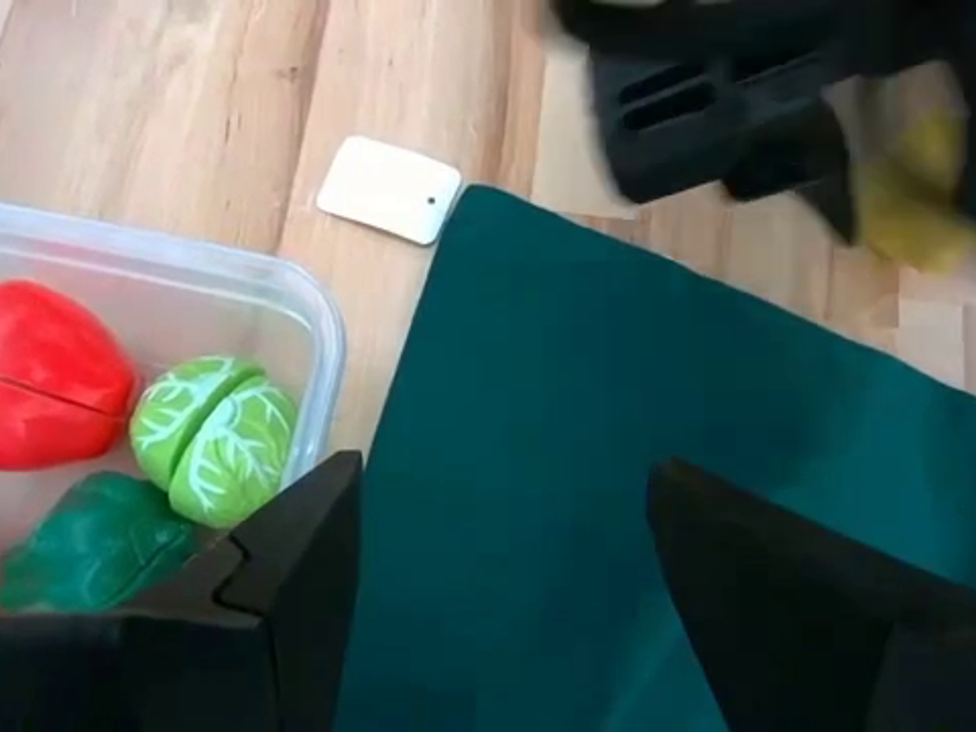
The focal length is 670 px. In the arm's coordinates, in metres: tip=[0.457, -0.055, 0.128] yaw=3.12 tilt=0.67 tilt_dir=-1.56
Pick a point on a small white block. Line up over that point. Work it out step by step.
Small white block: at (389, 188)
Where the gripper would land: (477, 537)
Gap right in the image ≈ -0.033 m
Gap up in the image ≈ 0.132 m
Image right, in the arm's axes = (cos(yaw), sin(yaw)) = (cos(3.12), sin(3.12)) = (-1.000, 0.022)
Image up, in the arm's axes = (-sin(yaw), cos(yaw)) = (-0.022, -1.000)
Move = gap right × image right + gap up × image up = -0.033 × (-1.000, 0.022) + 0.132 × (-0.022, -1.000) = (0.030, -0.133) m
Target = tip + move = (0.457, -0.055) + (0.030, -0.133) = (0.487, -0.188) m
Distance to move = √(0.030² + (-0.133)²) = 0.136 m
Already lined up (within 0.02 m)? 0.136 ≥ 0.02, so no
